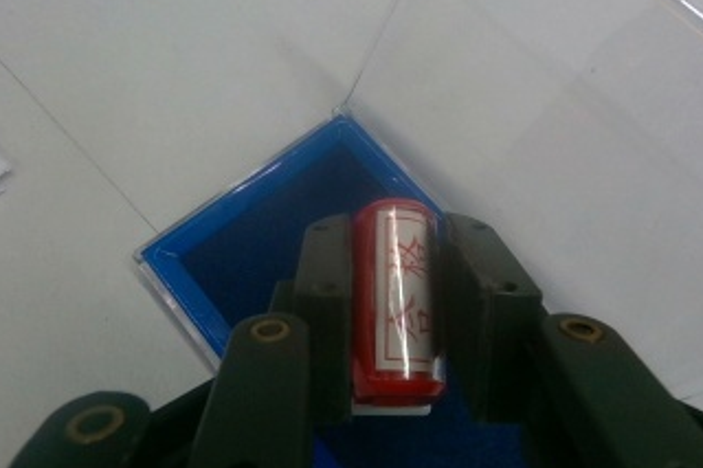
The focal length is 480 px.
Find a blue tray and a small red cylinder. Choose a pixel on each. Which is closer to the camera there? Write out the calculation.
Blue tray: pixel (216, 264), depth ≈ 14.6 cm
Small red cylinder: pixel (396, 354), depth ≈ 8.2 cm
Compare the depths: 8.2 < 14.6
Answer: small red cylinder
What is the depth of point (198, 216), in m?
0.149
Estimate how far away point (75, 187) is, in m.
0.167
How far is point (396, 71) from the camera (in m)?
0.198
